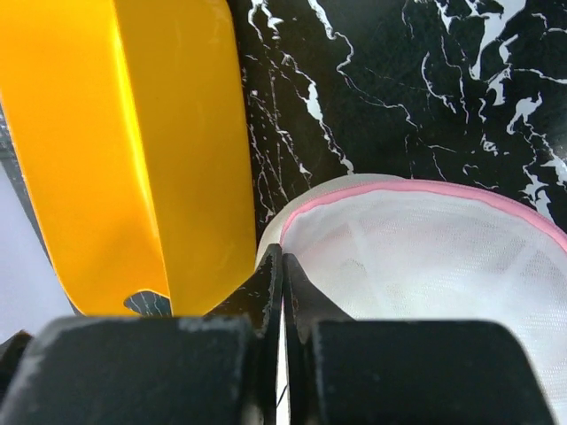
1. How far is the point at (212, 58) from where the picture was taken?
25.7 cm
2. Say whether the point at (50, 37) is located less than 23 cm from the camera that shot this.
nope
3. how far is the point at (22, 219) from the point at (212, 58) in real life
72.7 cm
